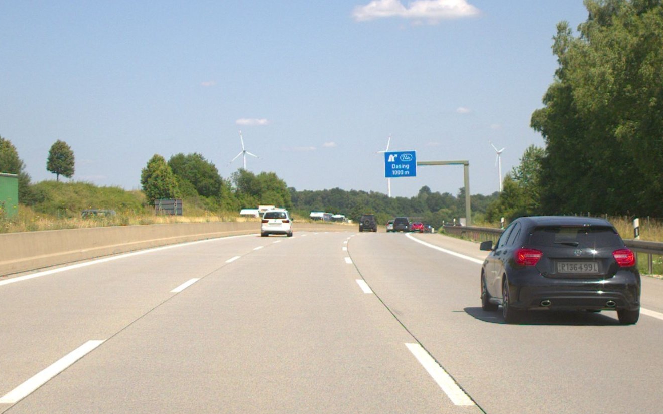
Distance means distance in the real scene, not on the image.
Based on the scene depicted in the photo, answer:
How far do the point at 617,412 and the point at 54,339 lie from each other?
7.94 metres

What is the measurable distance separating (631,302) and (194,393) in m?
8.50

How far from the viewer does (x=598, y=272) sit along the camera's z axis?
21011 millimetres

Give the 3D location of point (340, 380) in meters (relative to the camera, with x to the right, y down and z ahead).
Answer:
(0.08, 1.52, 15.11)

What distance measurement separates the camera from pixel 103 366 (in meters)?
16.1

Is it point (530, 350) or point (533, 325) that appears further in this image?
point (533, 325)

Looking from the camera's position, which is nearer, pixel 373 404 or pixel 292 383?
pixel 373 404

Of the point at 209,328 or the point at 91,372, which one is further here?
the point at 209,328

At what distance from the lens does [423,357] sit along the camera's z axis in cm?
1743

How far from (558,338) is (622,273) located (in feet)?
4.26

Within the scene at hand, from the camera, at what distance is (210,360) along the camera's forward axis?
1687cm

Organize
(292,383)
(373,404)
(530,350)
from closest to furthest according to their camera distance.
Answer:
1. (373,404)
2. (292,383)
3. (530,350)

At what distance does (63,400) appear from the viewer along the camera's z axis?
1334 cm

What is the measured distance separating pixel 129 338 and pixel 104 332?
907mm

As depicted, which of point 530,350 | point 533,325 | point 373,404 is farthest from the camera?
point 533,325

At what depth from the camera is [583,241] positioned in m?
21.2

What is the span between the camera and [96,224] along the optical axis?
5193cm

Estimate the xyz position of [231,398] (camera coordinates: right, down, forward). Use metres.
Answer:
(-0.79, 1.50, 13.57)

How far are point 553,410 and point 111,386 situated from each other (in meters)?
3.75

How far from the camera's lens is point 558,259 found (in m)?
21.2

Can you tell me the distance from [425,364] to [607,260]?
196 inches

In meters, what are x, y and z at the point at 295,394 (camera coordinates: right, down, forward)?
(-0.29, 1.50, 13.88)

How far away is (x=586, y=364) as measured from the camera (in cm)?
1694
